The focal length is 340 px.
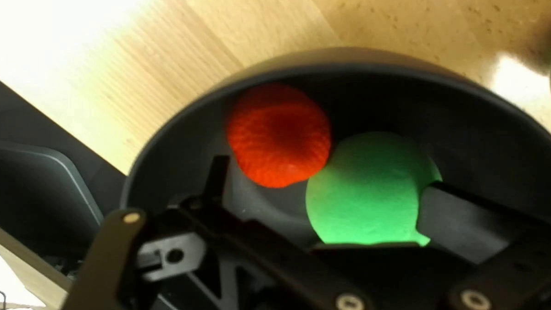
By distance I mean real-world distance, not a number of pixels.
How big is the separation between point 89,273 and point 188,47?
0.392 feet

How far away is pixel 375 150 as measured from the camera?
159mm

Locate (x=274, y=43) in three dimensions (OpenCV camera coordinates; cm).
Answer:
(-0.1, -5.3, 16.2)

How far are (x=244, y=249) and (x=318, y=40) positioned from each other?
0.109 metres

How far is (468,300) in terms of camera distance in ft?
0.232

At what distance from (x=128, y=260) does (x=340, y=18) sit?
0.417ft

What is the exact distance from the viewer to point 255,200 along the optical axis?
213 mm

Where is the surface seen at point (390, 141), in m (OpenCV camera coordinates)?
(0.055, -0.006, 0.161)

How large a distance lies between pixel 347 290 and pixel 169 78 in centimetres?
14.9

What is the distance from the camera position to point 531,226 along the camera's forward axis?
10.8 centimetres

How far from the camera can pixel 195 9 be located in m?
0.157

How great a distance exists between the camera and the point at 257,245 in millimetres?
87

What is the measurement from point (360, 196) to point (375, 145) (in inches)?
1.01

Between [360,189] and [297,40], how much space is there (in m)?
0.075

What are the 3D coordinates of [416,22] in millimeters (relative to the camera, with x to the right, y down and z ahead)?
(60, -57, 146)

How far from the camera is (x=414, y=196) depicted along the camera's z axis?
14.8cm

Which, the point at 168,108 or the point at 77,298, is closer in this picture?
the point at 77,298

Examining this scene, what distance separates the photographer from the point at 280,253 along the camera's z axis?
0.275 feet

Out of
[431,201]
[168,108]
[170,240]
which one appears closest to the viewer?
[170,240]

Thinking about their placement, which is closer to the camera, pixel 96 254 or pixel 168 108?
pixel 96 254

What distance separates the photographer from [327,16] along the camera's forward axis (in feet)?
0.492

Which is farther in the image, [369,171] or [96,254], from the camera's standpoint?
[369,171]

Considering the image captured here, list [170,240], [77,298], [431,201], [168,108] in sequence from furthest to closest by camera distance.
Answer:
1. [168,108]
2. [431,201]
3. [170,240]
4. [77,298]
